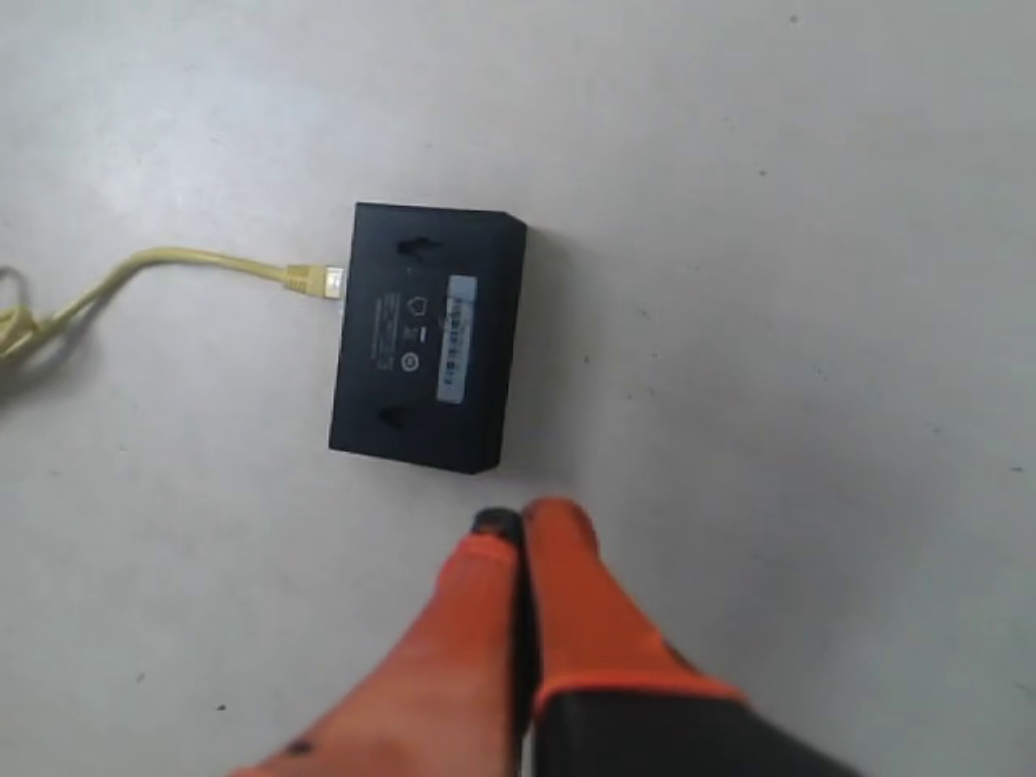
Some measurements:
Input: How long does the black network box measure from end to end? Tell me briefly.
Output: 8.1 centimetres or so.
Input: At what distance from the camera does the black network box appear? Tell me briefly.
Output: The depth is 25.4 centimetres.
Input: Determine whether the black network box is narrower than 10 centimetres. Write 1 for yes and 0 for no.
Output: 1
